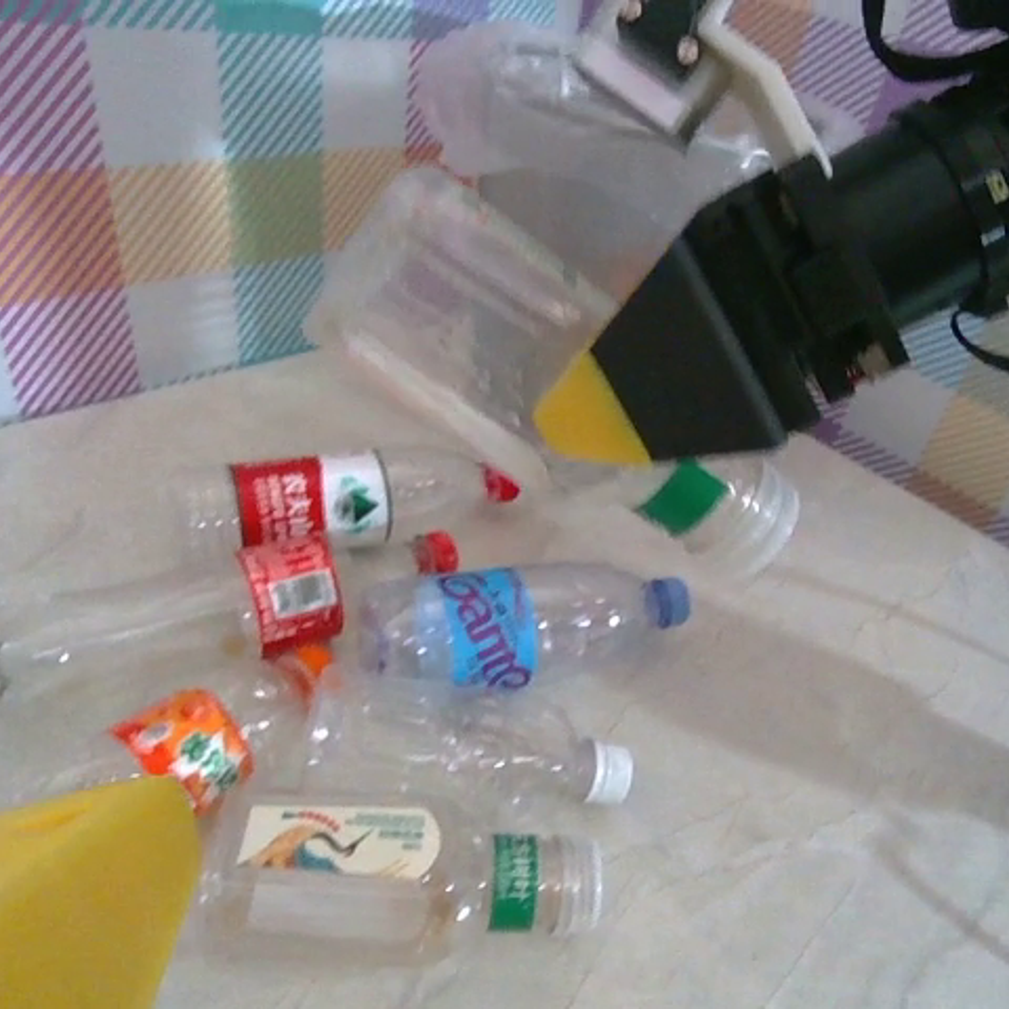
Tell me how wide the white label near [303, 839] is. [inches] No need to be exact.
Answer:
1 in
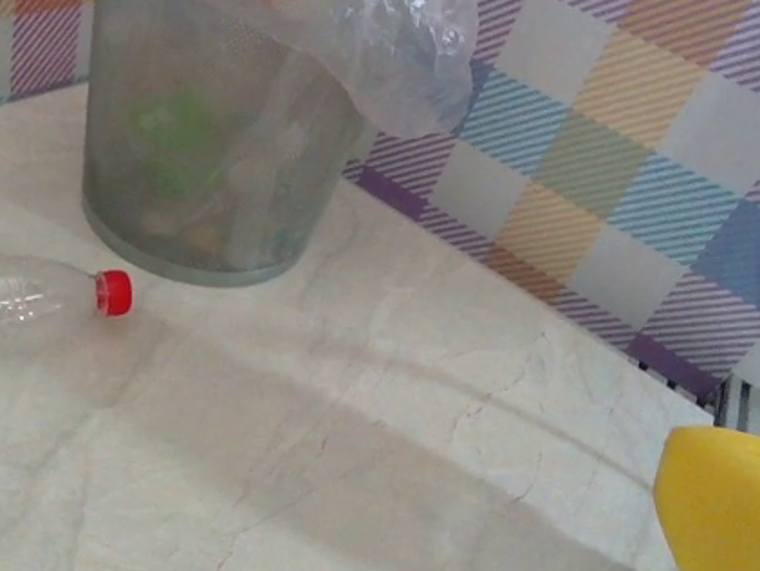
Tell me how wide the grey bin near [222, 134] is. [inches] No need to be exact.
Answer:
8 in
